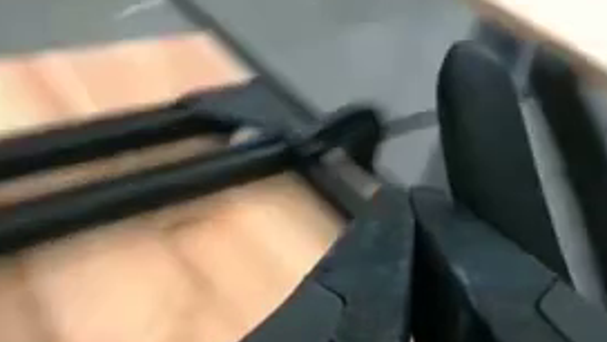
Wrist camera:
<question>Say the depth of the spot at <411, 280>. I need it in centimeters.</question>
<answer>It's 8.2 centimetres away.</answer>
<question>Find out if the spot at <59, 260> is farther than 54 centimetres from the camera
Write 1 for yes and 0 for no.</question>
<answer>0</answer>
<question>How far does the spot at <485, 287> lie from the point of view of this shot (centimeters)?</question>
<answer>About 7.4 centimetres from the camera.</answer>
<question>Ranking the spot at <25, 150> and the spot at <523, 287> by distance from the camera, which comes out farther?</question>
<answer>The spot at <25, 150> is more distant.</answer>
